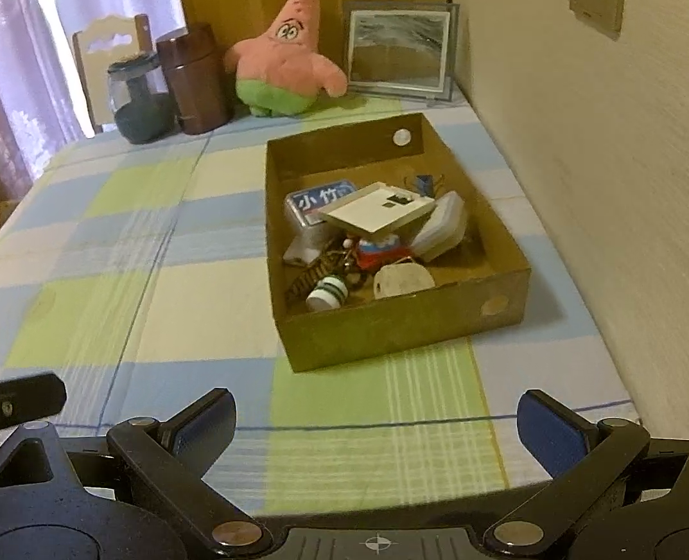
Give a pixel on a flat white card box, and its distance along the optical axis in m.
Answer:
(379, 215), 0.467 m

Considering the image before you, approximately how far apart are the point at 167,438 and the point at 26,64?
6.855 feet

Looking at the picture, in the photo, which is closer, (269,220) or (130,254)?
(269,220)

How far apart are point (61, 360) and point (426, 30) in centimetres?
72.4

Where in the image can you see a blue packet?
[318, 203]

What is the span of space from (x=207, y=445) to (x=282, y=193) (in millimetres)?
530

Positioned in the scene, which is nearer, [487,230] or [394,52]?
[487,230]

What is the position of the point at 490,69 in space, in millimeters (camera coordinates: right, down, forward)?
(209, -307, 629)

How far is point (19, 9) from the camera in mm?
1328

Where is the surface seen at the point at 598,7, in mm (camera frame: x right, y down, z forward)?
(191, -211, 287)

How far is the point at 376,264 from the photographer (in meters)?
0.452

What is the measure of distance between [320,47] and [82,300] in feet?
2.018

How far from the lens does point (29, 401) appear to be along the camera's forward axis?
0.159 m

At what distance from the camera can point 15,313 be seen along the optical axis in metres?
0.522

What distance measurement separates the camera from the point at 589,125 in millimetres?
363

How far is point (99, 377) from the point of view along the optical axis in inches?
16.93

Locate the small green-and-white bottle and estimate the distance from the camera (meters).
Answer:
(329, 293), 0.428 meters

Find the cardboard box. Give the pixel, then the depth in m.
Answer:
(398, 331), 0.388 m

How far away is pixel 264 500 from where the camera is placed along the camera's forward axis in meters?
0.321

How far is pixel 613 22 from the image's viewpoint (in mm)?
273

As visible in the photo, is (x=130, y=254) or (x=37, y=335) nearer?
(x=37, y=335)
